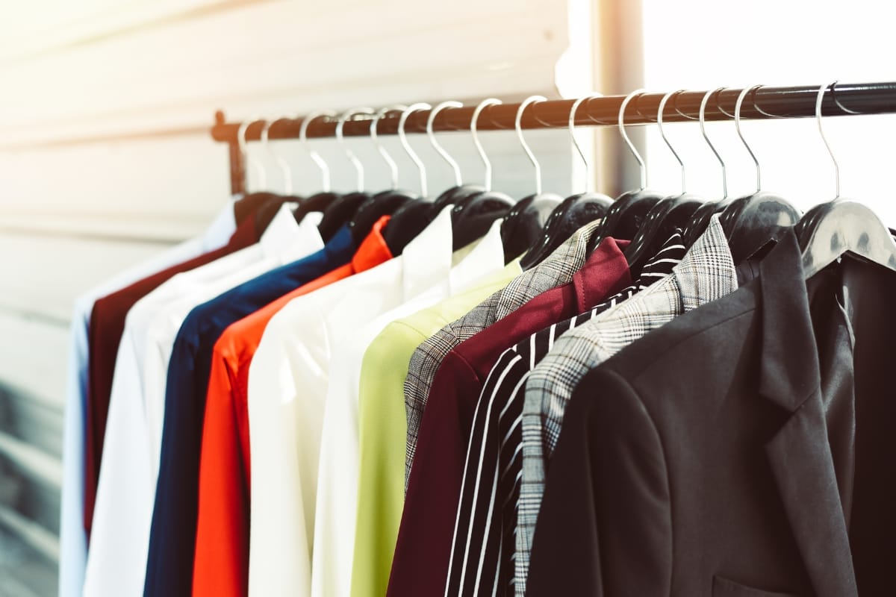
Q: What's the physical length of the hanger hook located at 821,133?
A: Around 10.2 centimeters.
